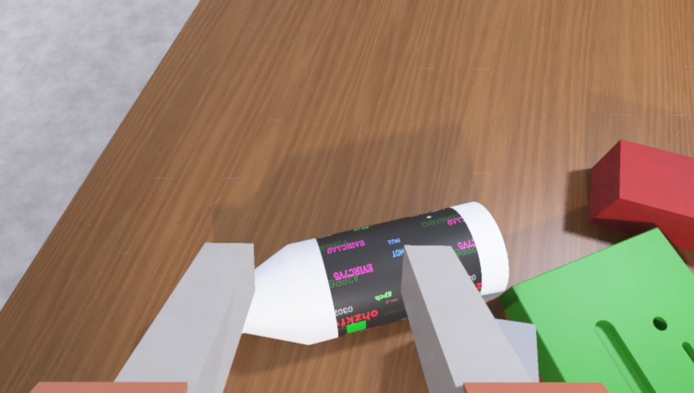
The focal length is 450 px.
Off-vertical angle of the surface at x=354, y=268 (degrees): 86
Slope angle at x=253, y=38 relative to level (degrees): 0
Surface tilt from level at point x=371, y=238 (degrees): 27
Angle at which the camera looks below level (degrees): 63
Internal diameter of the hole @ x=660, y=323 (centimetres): 0.8
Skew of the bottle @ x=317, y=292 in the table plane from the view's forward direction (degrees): 71
